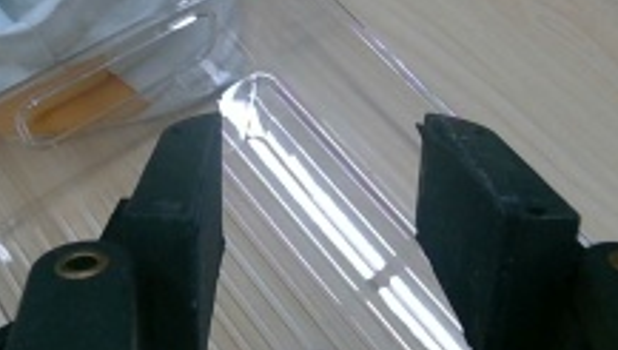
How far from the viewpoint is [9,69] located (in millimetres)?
200

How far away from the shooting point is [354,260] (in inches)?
10.67

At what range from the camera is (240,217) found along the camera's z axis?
0.272m

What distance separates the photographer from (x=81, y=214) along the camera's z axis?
0.262 m

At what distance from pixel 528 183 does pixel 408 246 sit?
198mm

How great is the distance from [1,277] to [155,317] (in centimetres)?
20.0

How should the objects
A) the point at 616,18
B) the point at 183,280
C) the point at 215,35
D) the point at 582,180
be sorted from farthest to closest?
the point at 616,18
the point at 582,180
the point at 215,35
the point at 183,280

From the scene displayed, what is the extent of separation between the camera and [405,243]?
0.913 ft

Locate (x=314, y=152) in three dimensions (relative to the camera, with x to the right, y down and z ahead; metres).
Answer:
(0.002, -0.011, 0.292)

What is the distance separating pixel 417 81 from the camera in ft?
1.045

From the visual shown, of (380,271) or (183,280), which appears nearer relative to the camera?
(183,280)

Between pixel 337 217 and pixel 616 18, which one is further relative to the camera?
pixel 616 18

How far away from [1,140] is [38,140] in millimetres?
20

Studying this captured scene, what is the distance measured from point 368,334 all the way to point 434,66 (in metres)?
0.144

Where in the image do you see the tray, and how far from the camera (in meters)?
(351, 266), 0.269 meters

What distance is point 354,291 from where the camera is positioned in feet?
0.869

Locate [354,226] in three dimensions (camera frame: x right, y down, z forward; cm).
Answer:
(2.0, 2.2, 27.8)

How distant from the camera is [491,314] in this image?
0.082m
